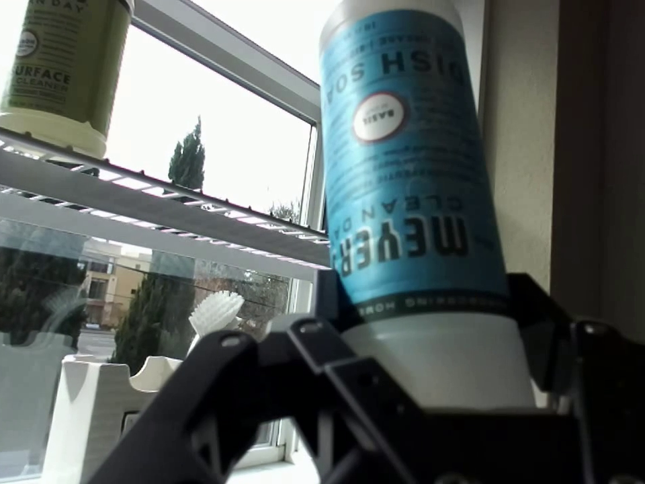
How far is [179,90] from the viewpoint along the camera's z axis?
816mm

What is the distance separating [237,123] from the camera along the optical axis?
88.8 centimetres

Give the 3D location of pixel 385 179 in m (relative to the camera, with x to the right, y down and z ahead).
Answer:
(0.019, -0.019, 0.149)

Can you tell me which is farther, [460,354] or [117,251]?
[117,251]

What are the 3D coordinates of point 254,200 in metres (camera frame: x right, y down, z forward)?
(-0.124, -0.075, 0.901)

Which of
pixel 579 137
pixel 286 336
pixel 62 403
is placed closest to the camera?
pixel 286 336

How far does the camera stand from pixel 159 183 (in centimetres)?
37.0

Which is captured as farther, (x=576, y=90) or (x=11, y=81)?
(x=576, y=90)

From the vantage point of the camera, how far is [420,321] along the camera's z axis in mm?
131

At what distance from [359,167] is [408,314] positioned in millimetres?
50

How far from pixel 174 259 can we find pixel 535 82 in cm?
65.3

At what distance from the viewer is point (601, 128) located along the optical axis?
0.912m

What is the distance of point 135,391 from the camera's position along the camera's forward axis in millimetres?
462

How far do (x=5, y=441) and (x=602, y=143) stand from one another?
107.4 cm

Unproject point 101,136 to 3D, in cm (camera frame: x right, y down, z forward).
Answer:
(-14.9, -7.1, 33.7)

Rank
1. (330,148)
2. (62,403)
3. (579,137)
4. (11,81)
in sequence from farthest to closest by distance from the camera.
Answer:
(579,137) > (62,403) > (11,81) > (330,148)

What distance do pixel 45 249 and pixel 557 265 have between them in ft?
2.452

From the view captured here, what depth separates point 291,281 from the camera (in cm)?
90.9

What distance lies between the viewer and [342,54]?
0.172 meters

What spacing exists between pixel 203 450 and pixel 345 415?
0.027m

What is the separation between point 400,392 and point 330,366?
1.5 cm

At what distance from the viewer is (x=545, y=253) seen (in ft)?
2.207

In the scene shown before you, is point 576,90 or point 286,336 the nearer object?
point 286,336
